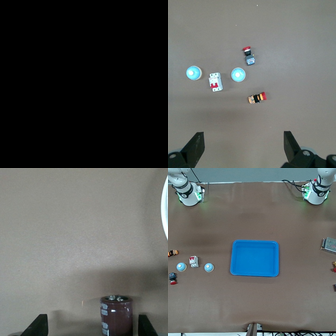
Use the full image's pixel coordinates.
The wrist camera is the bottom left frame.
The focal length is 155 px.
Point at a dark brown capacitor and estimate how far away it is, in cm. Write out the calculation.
Location: (116, 327)
Opposite edges: (101, 326), (132, 326)
Size in the image = 132 - 101 = 31 px
True size ≈ 2.7 cm
Distance from the camera = focal length * true size / size in the image = 155 * 2.7 / 31 = 13.5 cm
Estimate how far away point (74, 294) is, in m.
0.160
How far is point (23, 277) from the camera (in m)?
0.166
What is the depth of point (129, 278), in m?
0.154
